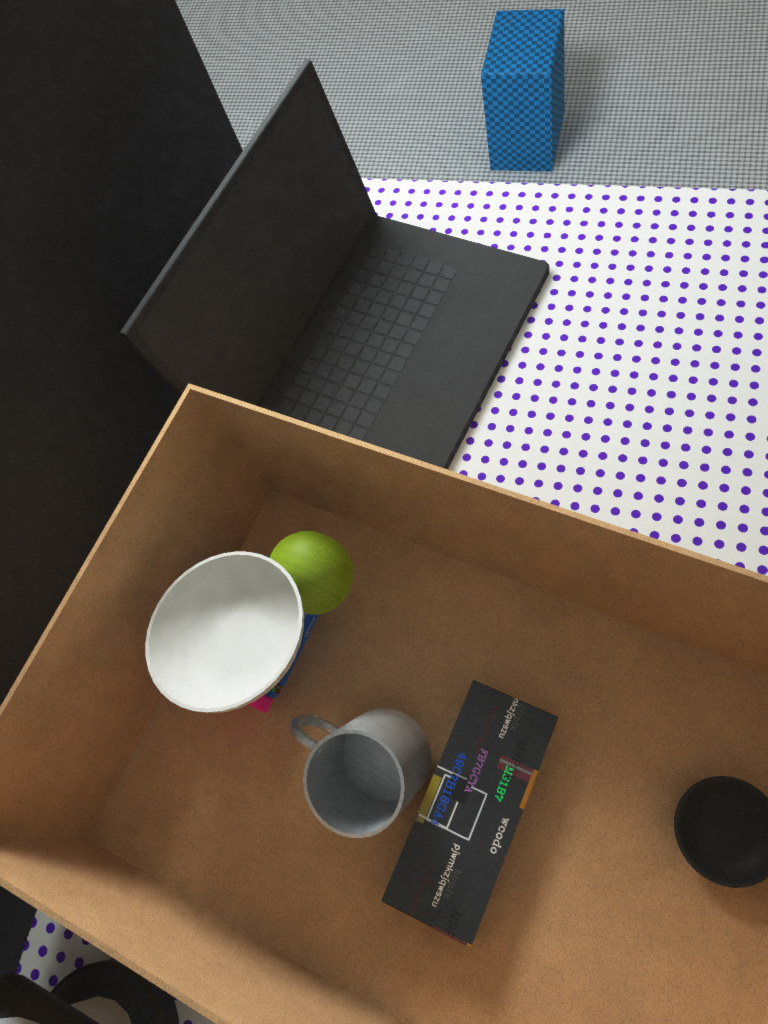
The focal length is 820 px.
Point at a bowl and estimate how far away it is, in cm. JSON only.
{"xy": [724, 831], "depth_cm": 68.2}
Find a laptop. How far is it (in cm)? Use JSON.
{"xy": [332, 296], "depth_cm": 97.2}
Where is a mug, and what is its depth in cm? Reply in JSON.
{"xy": [363, 769], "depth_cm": 75.2}
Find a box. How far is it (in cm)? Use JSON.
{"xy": [470, 813], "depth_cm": 69.3}
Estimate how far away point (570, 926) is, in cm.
68.2
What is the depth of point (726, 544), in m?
0.78
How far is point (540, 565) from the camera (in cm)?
72.4
